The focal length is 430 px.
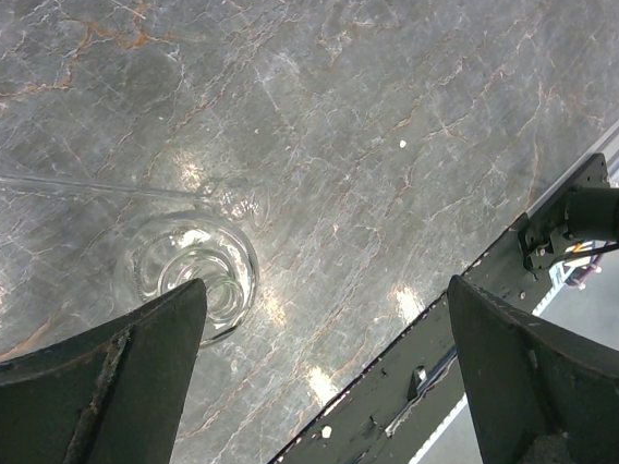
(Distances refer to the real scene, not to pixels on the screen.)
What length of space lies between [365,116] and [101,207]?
205mm

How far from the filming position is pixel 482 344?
0.112 metres

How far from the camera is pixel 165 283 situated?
0.272 m

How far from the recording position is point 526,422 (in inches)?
3.42

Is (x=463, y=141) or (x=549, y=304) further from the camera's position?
(x=549, y=304)

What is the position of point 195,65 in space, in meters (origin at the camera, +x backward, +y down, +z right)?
(-0.270, -0.104, -0.071)

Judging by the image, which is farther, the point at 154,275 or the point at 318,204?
the point at 318,204

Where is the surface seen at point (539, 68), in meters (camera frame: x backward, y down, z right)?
(-0.462, -0.184, 0.258)

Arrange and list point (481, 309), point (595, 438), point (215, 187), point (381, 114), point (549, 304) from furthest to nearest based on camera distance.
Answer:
point (549, 304)
point (381, 114)
point (215, 187)
point (481, 309)
point (595, 438)

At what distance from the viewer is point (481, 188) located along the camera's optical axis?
42.7cm

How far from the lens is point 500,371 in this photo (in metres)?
0.100

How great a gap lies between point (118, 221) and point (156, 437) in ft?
0.573

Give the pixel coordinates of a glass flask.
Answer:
(189,268)

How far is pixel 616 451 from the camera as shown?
0.061 meters

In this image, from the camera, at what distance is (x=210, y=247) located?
28.6cm

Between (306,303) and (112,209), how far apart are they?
15.2 cm

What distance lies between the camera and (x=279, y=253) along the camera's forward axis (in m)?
0.314

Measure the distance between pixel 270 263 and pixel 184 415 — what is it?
0.384ft
